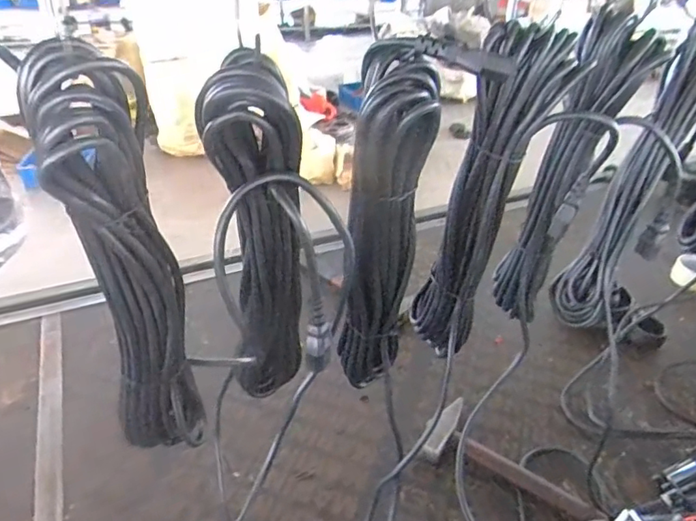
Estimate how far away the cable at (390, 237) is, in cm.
45.6
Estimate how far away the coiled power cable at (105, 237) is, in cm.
38.6
